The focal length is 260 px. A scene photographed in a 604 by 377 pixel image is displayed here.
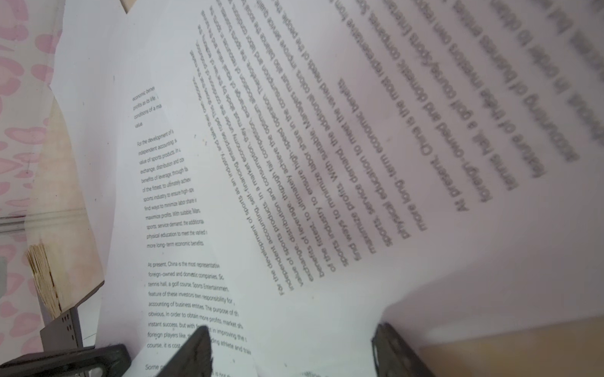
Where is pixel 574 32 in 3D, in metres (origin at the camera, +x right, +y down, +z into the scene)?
(0.065, -0.035, 0.064)

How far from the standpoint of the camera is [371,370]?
99 millimetres

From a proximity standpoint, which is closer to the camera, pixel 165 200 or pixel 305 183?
pixel 305 183

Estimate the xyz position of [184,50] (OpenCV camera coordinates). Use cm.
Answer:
(-7.2, -7.8, 15.4)

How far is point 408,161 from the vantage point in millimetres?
87

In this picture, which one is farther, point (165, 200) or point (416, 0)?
point (165, 200)

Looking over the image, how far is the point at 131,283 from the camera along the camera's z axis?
8.16 inches

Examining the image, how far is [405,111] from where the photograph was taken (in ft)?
0.285

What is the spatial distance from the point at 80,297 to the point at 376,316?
454 mm

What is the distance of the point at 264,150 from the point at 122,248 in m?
0.184

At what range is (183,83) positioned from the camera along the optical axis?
0.511 ft

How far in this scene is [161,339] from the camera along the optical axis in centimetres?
17.9

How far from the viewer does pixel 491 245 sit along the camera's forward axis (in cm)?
7.6

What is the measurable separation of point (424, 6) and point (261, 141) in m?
0.077

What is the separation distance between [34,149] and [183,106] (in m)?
0.557

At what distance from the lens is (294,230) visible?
116mm

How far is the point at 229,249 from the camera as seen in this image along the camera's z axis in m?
0.141

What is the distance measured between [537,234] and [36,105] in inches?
24.29

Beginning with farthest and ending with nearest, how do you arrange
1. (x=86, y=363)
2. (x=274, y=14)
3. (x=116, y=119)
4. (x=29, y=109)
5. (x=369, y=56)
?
(x=29, y=109) → (x=116, y=119) → (x=86, y=363) → (x=274, y=14) → (x=369, y=56)

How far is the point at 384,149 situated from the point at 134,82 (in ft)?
0.650

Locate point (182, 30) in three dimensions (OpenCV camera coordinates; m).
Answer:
(-0.073, -0.090, 0.154)

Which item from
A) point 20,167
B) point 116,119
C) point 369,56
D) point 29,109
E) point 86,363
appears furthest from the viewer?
point 20,167

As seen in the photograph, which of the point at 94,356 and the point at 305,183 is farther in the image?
the point at 94,356
